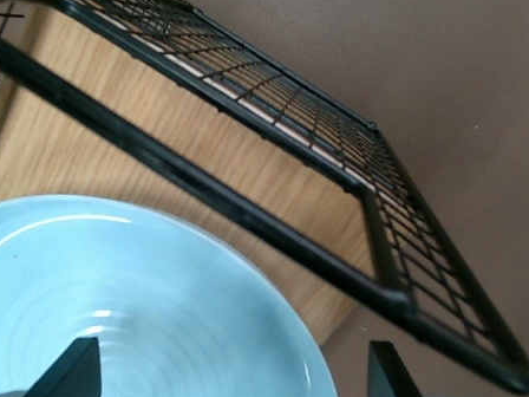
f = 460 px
If I want the fingers aimed exactly at the pale blue plate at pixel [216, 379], how do I shift them without going forward (centimetres)? Digits only. Count right and down as positive. -> [-1, 2]
What is the distance between the camera and the pale blue plate (centimetres)? Digits only. -> 18
